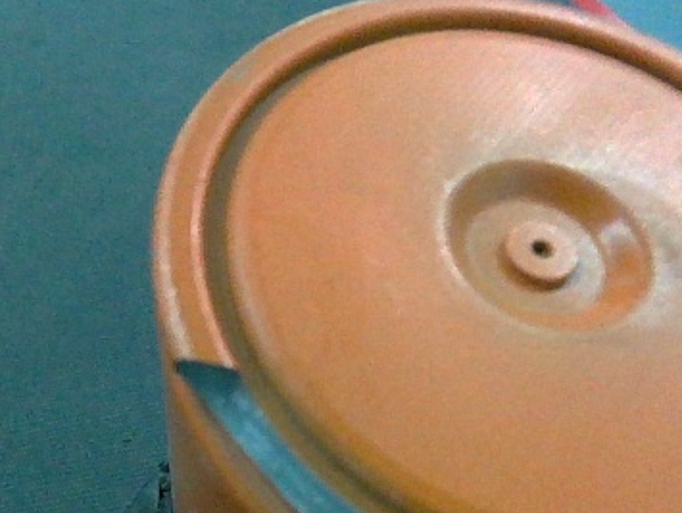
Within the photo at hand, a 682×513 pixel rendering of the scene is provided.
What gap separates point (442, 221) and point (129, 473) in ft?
0.824

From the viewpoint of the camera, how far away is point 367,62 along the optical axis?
2.61 inches

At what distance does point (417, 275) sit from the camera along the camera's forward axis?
61 mm

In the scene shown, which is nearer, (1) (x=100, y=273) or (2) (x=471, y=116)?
(2) (x=471, y=116)

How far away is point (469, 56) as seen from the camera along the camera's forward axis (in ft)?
0.222

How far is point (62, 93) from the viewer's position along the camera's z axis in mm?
467

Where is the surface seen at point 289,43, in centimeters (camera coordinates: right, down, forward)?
(-0.5, -1.8, 6.7)

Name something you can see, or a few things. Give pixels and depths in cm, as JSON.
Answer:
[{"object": "orange cap", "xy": [513, 337], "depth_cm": 6.2}]

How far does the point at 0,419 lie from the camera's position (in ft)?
0.947

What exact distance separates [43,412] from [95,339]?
4.2 cm

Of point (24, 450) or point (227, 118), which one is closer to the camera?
point (227, 118)

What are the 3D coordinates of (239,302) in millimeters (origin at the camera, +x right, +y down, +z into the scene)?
(-8, 4, 59)

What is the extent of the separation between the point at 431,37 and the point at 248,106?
0.67 inches

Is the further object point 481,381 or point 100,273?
point 100,273

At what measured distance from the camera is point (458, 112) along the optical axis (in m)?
0.065

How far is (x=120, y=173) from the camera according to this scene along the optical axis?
1.354 feet

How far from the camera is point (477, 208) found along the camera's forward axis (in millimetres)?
65

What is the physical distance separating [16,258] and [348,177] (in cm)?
33.4
